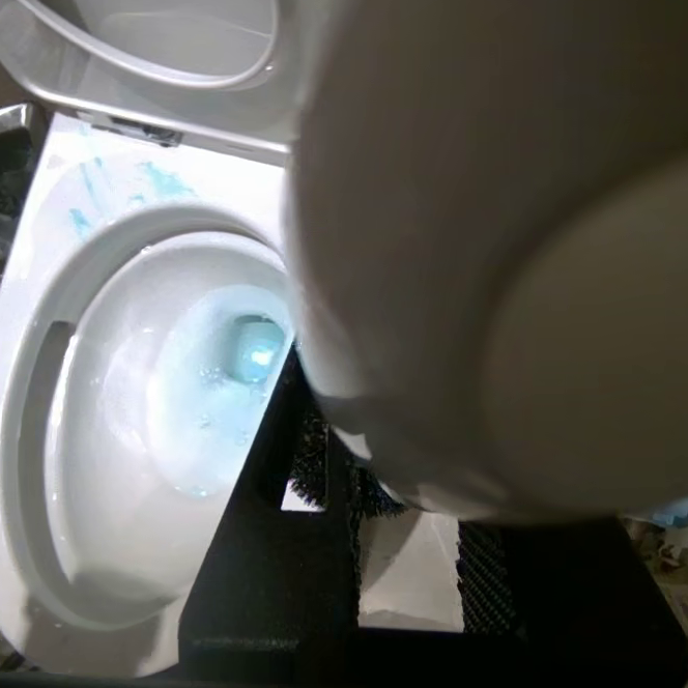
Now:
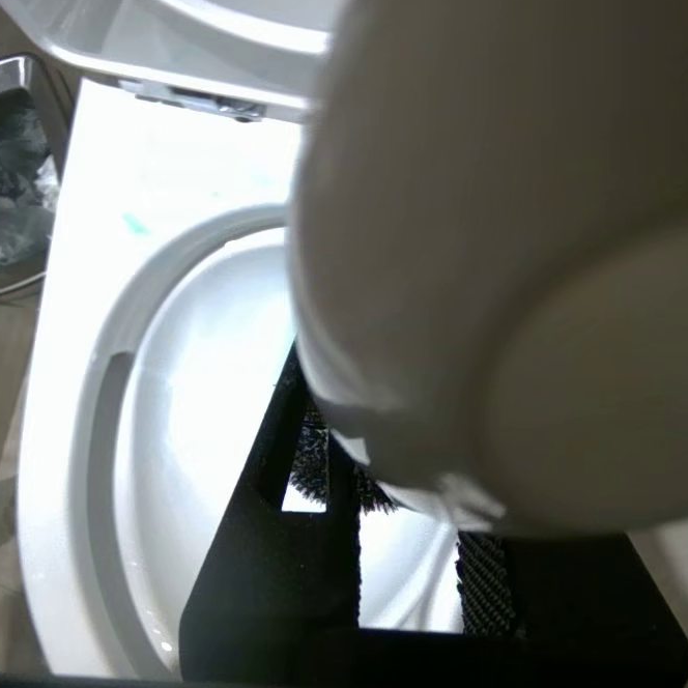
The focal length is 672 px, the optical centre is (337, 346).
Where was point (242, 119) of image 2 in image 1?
[164, 144]
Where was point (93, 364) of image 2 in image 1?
[34, 327]
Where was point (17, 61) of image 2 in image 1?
[21, 107]
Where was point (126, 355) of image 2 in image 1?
[67, 325]
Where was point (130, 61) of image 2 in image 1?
[81, 96]
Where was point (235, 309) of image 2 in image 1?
[163, 300]
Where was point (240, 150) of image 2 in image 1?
[160, 167]
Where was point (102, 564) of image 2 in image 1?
[24, 484]
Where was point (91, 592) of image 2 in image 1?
[11, 502]
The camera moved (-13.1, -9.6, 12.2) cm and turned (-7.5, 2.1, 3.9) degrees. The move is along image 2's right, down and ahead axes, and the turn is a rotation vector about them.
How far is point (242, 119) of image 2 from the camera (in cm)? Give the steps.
Match in image 1: (164, 144)
Lens distortion: small
With the camera's turn undone = (164, 144) rotated by (7.5, -2.1, -3.9) degrees = (111, 55)
Disparity in x = 111 - 242 = -131 px
Pixels from centre = 111 - 337 = -226 px
Depth = (focal length * move right - pixels from centre * move ahead) / disparity = (672 * (-13.1) - (-226) * 12.2) / (-131) = (-8803.2 - (-2757.2)) / (-131) = -6046 / (-131) = 46.2 cm
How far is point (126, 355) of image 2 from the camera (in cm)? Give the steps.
Match in image 1: (67, 325)
Lens distortion: small
With the camera's turn undone = (67, 325) rotated by (7.5, -2.1, -3.9) degrees = (31, 255)
Disparity in y = 255 - 355 = -100 px
Pixels from centre = 255 - 346 = -91 px
Depth = (focal length * move down - pixels from centre * move ahead) / disparity = (672 * (-9.6) - (-91) * 12.2) / (-100) = (-6451.2 - (-1110.2)) / (-100) = -5341 / (-100) = 53.4 cm
